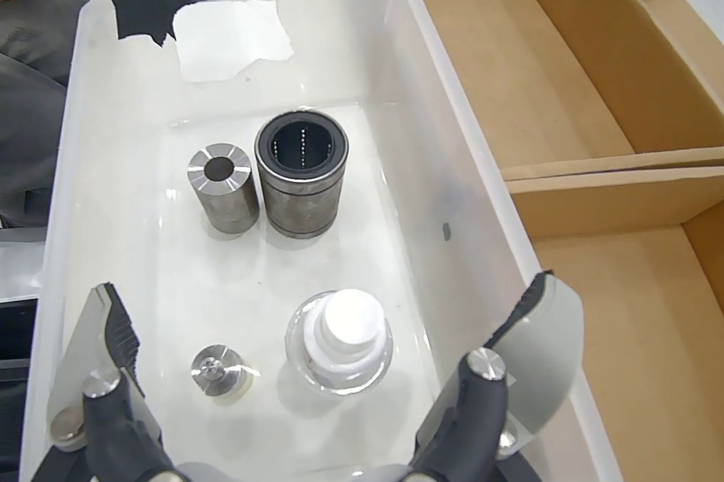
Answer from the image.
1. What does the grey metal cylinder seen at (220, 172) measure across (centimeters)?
~3.5 cm
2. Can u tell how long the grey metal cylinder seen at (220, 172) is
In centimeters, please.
~5.9 cm
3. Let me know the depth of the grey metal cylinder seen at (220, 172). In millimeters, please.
~215 mm
